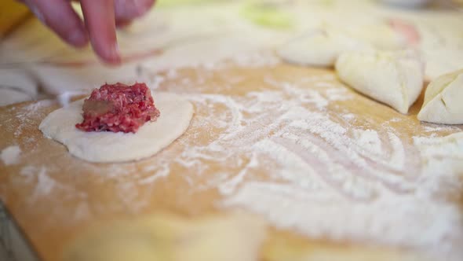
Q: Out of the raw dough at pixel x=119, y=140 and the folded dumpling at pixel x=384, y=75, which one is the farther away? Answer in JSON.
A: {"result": "folded dumpling"}
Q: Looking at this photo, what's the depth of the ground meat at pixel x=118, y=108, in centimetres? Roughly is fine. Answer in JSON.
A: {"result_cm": 33}
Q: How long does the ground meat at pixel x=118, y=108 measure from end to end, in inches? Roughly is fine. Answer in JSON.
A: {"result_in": 2}
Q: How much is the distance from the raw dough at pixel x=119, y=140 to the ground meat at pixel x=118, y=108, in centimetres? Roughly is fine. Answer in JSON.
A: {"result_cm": 2}
